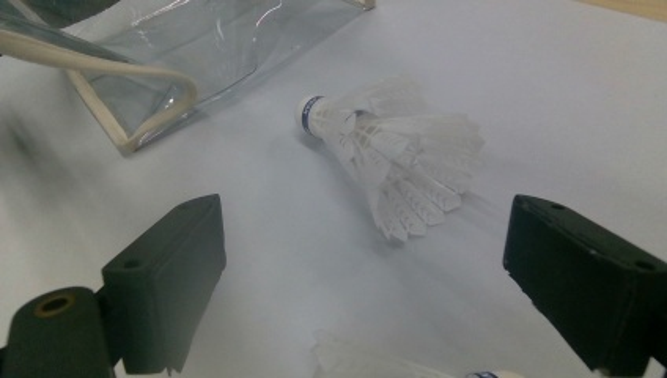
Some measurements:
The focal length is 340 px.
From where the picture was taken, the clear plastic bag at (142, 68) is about 8 in away.
